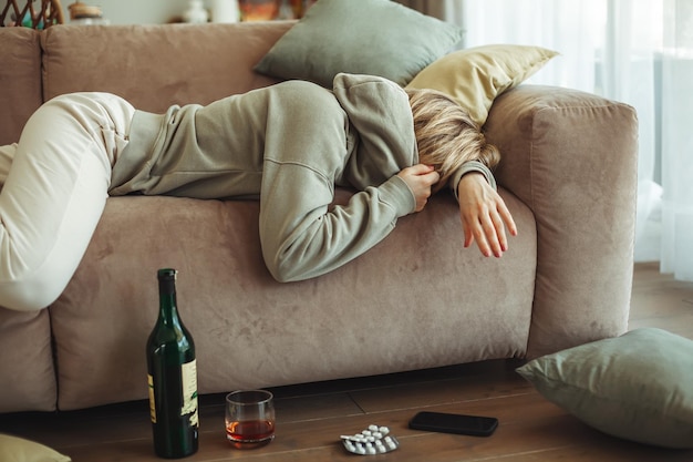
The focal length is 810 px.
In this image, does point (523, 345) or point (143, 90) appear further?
point (143, 90)

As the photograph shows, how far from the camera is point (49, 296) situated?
1403mm

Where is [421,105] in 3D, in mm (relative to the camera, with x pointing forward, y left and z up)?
(1706, -157, 262)

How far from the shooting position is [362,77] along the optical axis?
168 cm

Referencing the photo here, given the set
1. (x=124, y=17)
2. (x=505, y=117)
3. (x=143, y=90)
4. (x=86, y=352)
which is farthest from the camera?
(x=124, y=17)

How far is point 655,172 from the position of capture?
2959 mm

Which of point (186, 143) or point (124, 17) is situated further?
point (124, 17)

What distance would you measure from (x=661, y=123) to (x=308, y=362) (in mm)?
1876

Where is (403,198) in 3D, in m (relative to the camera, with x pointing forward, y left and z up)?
(1.58, -0.11, 0.06)

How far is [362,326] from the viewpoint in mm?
1618

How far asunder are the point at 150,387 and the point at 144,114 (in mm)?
637

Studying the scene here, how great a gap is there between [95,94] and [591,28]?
192 centimetres

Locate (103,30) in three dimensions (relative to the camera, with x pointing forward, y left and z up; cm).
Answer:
(223, 67, 55)

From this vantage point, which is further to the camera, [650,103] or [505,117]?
[650,103]

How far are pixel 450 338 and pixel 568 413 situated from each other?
10.7 inches

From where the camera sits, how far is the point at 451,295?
5.44 feet

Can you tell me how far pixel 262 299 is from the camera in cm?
156

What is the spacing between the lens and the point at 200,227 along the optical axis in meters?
1.56

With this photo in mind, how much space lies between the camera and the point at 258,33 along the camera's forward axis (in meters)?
2.33

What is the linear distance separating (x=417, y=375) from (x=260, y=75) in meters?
0.96

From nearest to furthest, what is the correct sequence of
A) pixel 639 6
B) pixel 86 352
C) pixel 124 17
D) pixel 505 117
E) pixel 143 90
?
pixel 86 352 < pixel 505 117 < pixel 143 90 < pixel 639 6 < pixel 124 17

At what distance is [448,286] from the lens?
166 cm

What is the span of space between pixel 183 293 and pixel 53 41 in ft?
3.32
